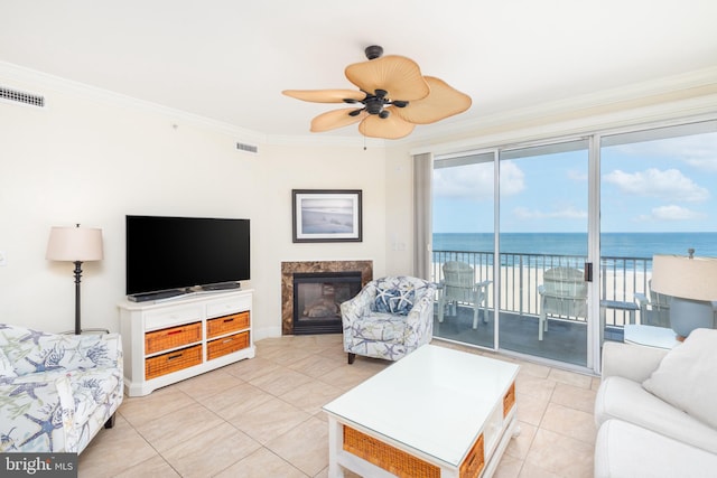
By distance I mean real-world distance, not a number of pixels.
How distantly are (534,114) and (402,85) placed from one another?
229 centimetres

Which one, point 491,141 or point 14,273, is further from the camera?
point 491,141

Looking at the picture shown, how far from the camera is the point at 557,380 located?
9.95 ft

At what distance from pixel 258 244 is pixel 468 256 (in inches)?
105

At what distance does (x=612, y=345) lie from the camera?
7.15ft

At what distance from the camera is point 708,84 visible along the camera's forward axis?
8.52 ft

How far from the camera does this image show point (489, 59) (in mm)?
2426

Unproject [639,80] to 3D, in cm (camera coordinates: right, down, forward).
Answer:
(235, -133, 273)

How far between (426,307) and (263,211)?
7.83 feet

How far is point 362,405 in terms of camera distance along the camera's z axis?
5.85ft

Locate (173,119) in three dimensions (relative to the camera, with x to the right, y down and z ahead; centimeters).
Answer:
(-192, -124, 339)

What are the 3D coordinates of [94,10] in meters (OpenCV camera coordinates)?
(-1.50, -1.30, 1.85)

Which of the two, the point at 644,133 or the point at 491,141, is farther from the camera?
the point at 491,141

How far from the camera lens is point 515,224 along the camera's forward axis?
3604 millimetres

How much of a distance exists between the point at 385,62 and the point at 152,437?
8.95 ft

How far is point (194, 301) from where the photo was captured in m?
3.10

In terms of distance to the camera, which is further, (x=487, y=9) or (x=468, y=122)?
(x=468, y=122)

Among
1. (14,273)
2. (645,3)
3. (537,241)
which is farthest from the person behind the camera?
(537,241)

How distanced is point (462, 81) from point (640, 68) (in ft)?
4.38

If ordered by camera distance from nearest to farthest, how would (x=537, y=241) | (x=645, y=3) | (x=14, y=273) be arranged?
(x=645, y=3) → (x=14, y=273) → (x=537, y=241)

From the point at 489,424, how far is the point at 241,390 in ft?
6.83

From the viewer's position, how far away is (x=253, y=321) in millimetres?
4188

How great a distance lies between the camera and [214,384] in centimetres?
298
